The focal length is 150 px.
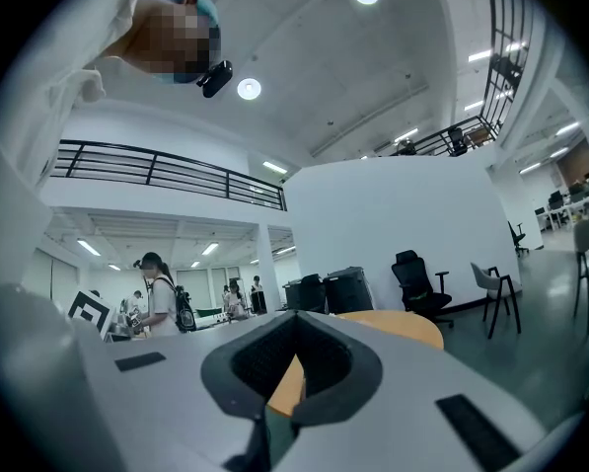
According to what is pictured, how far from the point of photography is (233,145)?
354.7 cm

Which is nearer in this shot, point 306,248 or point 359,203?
point 359,203

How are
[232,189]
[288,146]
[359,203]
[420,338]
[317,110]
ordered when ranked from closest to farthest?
[420,338] → [359,203] → [232,189] → [317,110] → [288,146]

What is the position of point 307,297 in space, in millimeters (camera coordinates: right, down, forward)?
(191, 929, 2127)

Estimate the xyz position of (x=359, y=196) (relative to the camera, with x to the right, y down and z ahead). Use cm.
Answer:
(116.9, -72.3, 249.1)

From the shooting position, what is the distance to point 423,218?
5.833ft

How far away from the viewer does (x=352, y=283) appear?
1.83m

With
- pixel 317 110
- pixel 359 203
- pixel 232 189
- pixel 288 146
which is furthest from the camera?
pixel 288 146

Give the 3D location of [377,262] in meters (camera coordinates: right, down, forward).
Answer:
(1.372, 0.433, 2.242)

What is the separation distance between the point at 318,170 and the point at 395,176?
162.3cm

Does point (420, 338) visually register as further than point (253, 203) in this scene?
No

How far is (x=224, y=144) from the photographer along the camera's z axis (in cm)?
333.3

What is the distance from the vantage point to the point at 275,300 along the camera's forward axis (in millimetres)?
2678

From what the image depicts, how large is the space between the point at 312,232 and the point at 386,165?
1944 millimetres

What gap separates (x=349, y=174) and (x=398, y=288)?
7.200 ft

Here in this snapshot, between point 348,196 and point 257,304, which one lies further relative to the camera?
point 257,304

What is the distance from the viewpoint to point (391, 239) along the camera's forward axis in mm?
2111

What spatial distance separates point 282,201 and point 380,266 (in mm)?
2888

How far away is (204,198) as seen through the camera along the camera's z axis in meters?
2.34

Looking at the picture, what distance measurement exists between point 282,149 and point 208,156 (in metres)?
2.62

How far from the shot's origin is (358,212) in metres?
2.50

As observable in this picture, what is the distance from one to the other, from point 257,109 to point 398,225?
5.11 m

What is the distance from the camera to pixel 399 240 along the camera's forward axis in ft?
6.65
